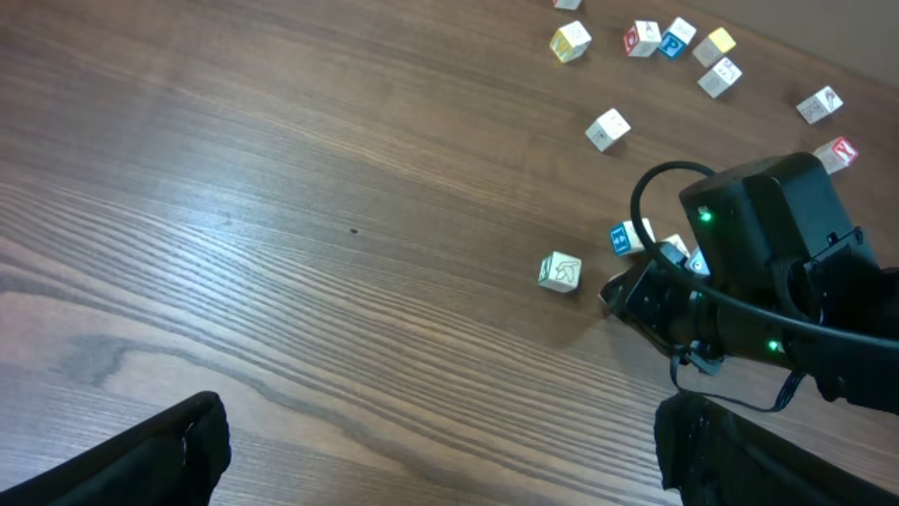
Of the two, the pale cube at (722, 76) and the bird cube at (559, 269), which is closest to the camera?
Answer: bird cube
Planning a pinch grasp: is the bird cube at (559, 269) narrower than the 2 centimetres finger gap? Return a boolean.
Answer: False
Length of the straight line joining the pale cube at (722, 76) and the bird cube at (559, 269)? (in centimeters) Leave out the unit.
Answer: 34.2
